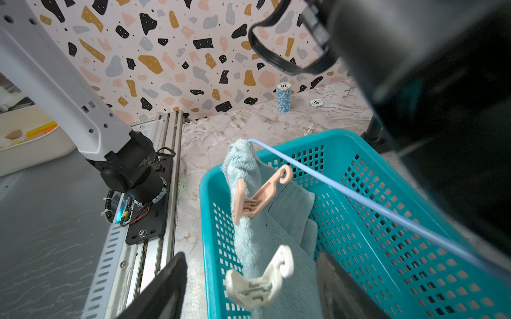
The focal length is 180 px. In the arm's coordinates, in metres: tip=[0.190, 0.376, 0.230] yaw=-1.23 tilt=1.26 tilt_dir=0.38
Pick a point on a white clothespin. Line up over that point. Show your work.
White clothespin: at (252, 293)
Going straight down, the gripper lands at: (270, 316)
Error right in the image ≈ -0.002 m
Error up in the image ≈ -0.010 m (as if seen from straight overhead; perspective puts the point's pixel above the landing spot)
Image right, in the arm's axes = (cos(yaw), sin(yaw)) = (cos(-1.23), sin(-1.23)) = (0.334, -0.942)
Image up, in the arm's axes = (-sin(yaw), cos(yaw)) = (0.942, 0.334)
Move = error right × image right + error up × image up = -0.002 × (0.334, -0.942) + (-0.010) × (0.942, 0.334) = (-0.010, -0.001) m
Target = tip + move = (0.190, 0.376) + (-0.010, -0.001) = (0.180, 0.375) m
Distance to move = √((-0.010)² + (-0.001)²) = 0.010 m
Lined up before the move (within 0.02 m)? 0.010 < 0.02, so yes
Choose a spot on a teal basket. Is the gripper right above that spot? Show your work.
Teal basket: at (414, 278)
Going straight down, the gripper lands at: (270, 316)
Error right in the image ≈ 0.184 m
Error up in the image ≈ 0.031 m
Image right, in the arm's axes = (cos(yaw), sin(yaw)) = (cos(-1.23), sin(-1.23)) = (0.334, -0.942)
Image up, in the arm's axes = (-sin(yaw), cos(yaw)) = (0.942, 0.334)
Move = error right × image right + error up × image up = 0.184 × (0.334, -0.942) + 0.031 × (0.942, 0.334) = (0.091, -0.163) m
Target = tip + move = (0.190, 0.376) + (0.091, -0.163) = (0.281, 0.213) m
Distance to move = √(0.091² + (-0.163)²) = 0.187 m
Lined up (within 0.02 m)? 0.187 ≥ 0.02, so no
